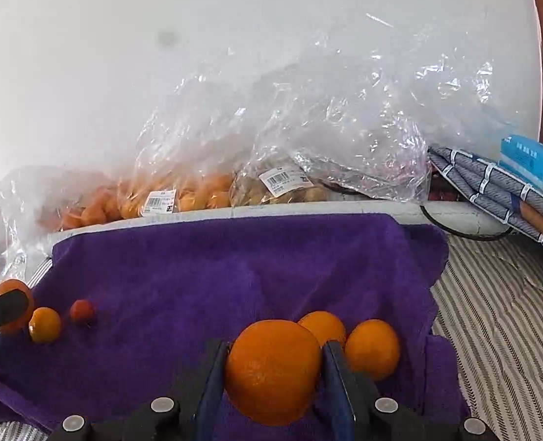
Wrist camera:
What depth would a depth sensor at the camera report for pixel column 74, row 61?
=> Approximately 36.7 cm.
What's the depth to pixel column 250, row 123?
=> Approximately 37.7 cm.
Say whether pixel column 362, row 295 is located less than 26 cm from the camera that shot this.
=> Yes.
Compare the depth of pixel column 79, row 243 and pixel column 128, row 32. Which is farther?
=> Pixel column 128, row 32.
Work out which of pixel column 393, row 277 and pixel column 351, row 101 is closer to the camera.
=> Pixel column 393, row 277.
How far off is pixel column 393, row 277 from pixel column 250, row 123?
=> Approximately 26.7 cm.
